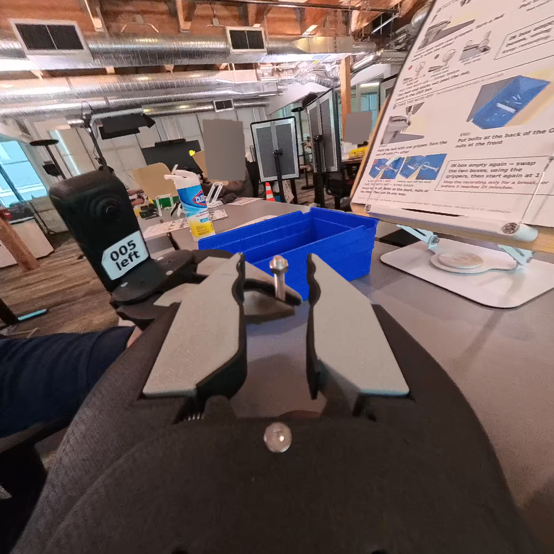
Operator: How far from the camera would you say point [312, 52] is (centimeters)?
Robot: 452.3 cm
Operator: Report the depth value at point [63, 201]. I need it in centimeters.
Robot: 15.2 cm
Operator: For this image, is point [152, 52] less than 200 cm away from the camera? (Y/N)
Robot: N
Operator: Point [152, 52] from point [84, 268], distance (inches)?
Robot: 132.7 in
